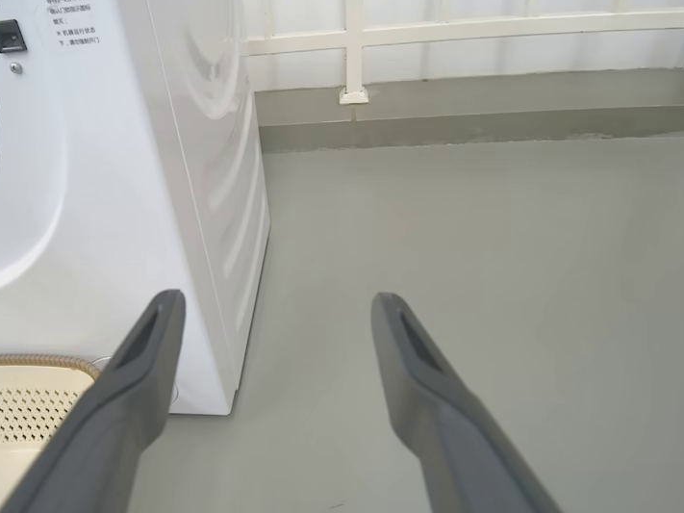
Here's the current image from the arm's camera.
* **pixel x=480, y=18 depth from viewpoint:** 1048 mm.
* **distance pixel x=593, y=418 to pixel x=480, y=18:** 851 mm.
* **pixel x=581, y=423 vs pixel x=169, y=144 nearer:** Pixel x=169, y=144.
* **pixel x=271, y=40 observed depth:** 990 mm.
